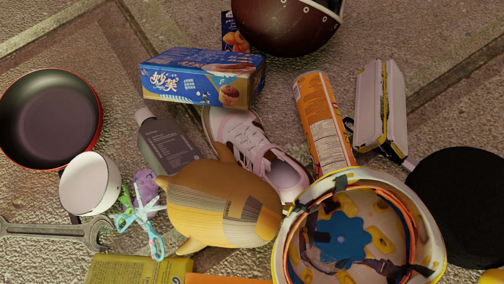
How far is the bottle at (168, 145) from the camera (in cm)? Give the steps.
Edges: (140, 108), (180, 169)
Real size across the line of sight ≈ 14.1 cm
Apparent size = √((180 − 140)² + (169 − 108)²) = 73 px
Focal length ≈ 360 px
Depth = focal length × real size ÷ apparent size = 360 × 14.1 ÷ 73 = 69.5 cm
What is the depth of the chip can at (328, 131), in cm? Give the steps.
Edges: (304, 72), (336, 170)
Real size across the line of sight ≈ 18.7 cm
Apparent size = √((336 − 304)² + (170 − 72)²) = 103 px
Depth = focal length × real size ÷ apparent size = 360 × 18.7 ÷ 103 = 65.4 cm
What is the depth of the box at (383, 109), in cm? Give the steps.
Edges: (378, 59), (373, 148)
Real size across the line of sight ≈ 16.5 cm
Apparent size = √((378 − 373)² + (148 − 59)²) = 89 px
Depth = focal length × real size ÷ apparent size = 360 × 16.5 ÷ 89 = 66.7 cm
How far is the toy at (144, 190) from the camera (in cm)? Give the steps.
Edges: (150, 168), (148, 218)
Real size across the line of sight ≈ 9.3 cm
Apparent size = √((150 − 148)² + (218 − 168)²) = 50 px
Depth = focal length × real size ÷ apparent size = 360 × 9.3 ÷ 50 = 67.0 cm
